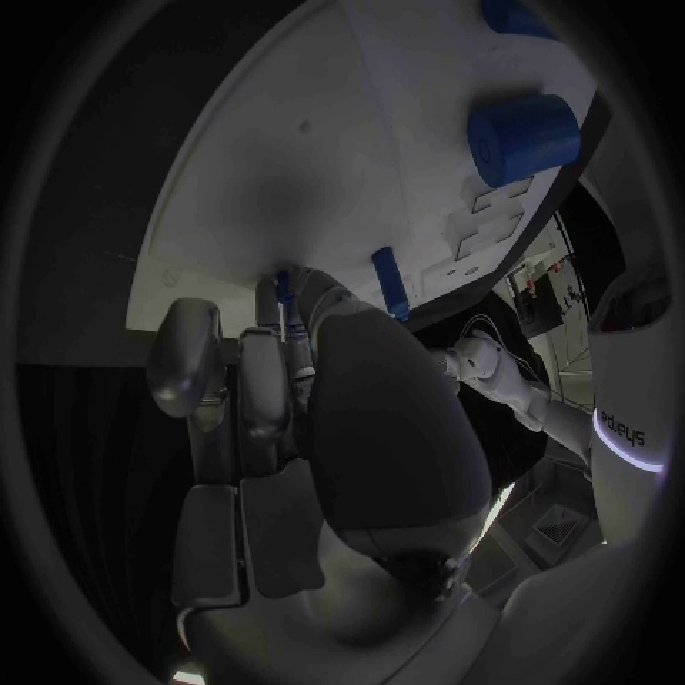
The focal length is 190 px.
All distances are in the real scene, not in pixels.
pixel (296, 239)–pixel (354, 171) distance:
42mm.
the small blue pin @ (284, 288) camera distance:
121mm.
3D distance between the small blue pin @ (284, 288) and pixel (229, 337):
135mm.
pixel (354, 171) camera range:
70mm.
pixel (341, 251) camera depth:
119mm.
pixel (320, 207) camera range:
82mm.
